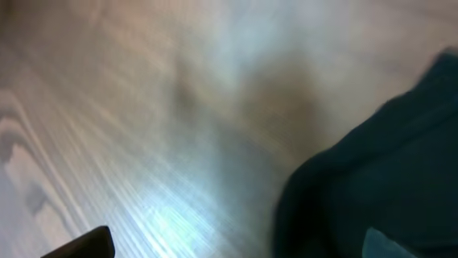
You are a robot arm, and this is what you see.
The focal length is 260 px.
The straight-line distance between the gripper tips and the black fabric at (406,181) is 138 millimeters.
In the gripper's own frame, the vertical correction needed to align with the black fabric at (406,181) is 25 millimeters down.
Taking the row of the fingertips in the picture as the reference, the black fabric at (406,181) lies above it.
